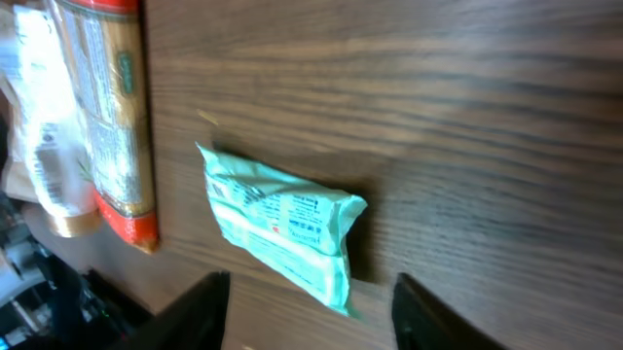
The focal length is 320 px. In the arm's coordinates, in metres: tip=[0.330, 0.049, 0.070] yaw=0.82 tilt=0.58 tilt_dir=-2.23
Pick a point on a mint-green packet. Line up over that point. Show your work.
Mint-green packet: at (284, 217)
Spot straight below the gripper: (398, 182)
Offset right in the picture ~ -0.050 m
Offset up in the picture ~ -0.023 m
Picture right, in the arm's axes = (cos(yaw), sin(yaw)) = (cos(0.82), sin(0.82)) = (0.682, 0.731)
Picture up, in the arm's axes = (-sin(yaw), cos(yaw)) = (-0.731, 0.682)
Move = offset right * picture right + offset up * picture up = -0.050 * (0.682, 0.731) + (-0.023) * (-0.731, 0.682) = (-0.017, -0.052) m
Goal = tip + move = (0.330, 0.049) + (-0.017, -0.052) = (0.313, -0.003) m
Distance to move = sqrt((-0.017)**2 + (-0.052)**2) = 0.055 m
Already lined up (within 0.02 m)? 0.055 >= 0.02, so no
